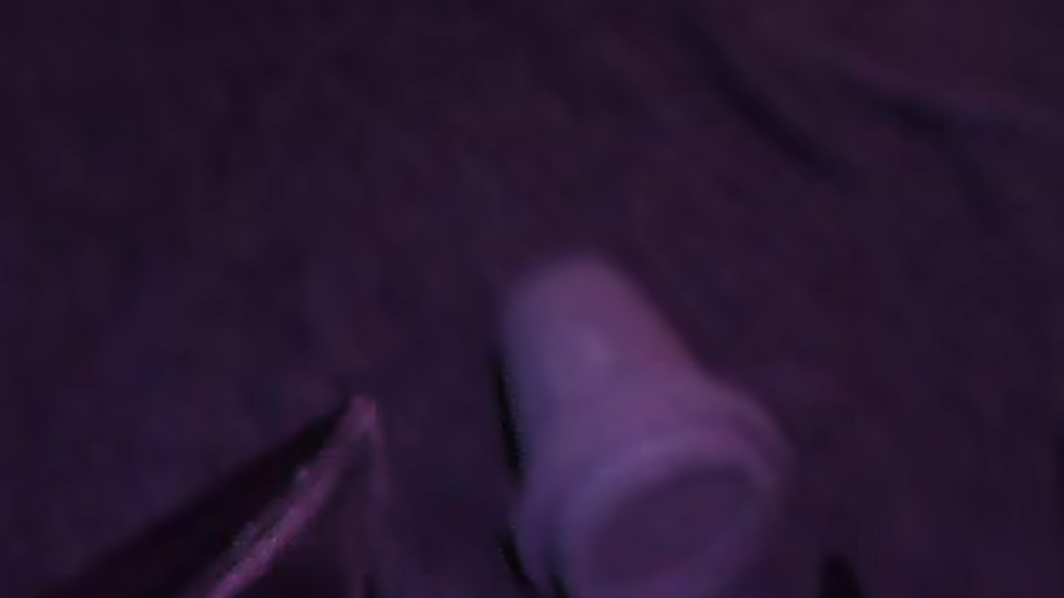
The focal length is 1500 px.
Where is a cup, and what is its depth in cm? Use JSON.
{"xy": [653, 463], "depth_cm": 17.8}
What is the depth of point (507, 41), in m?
0.26
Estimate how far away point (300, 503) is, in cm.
10.8
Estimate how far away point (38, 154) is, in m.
0.23
